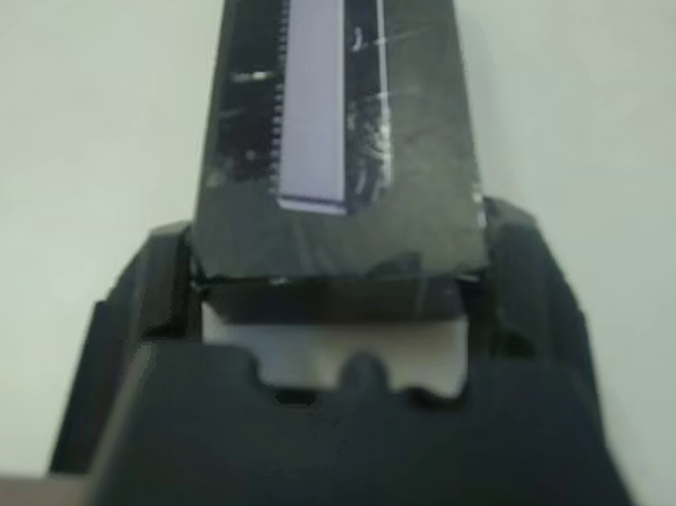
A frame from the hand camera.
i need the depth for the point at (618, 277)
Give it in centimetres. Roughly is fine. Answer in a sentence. The camera's distance to the point at (618, 277) comes out to 12 cm.
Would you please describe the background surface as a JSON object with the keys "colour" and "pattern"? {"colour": "pale, off-white", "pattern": "plain"}
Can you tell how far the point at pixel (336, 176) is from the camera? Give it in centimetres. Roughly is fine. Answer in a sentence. The camera is separated from the point at pixel (336, 176) by 9 cm.
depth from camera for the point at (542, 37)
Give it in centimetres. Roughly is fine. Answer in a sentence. Measured from the camera, the point at (542, 37) is 16 cm away.
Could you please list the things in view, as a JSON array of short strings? ["dark rectangular block with a pale stripe", "black gripper", "pale surface"]
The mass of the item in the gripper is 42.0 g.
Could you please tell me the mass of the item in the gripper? 42.0 g
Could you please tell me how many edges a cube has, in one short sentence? A cube has twelve edges.
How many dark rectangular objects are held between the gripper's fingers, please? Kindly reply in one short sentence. There is one dark rectangular object between the fingers.
